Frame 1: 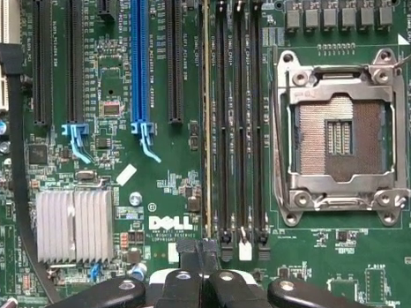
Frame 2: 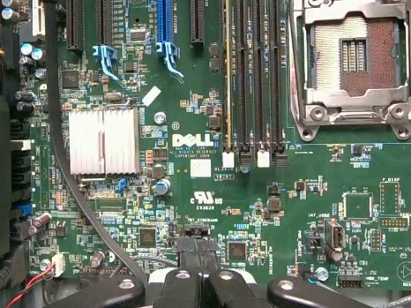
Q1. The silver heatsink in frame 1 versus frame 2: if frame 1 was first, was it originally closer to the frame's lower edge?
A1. yes

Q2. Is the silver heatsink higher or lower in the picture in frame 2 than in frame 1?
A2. higher

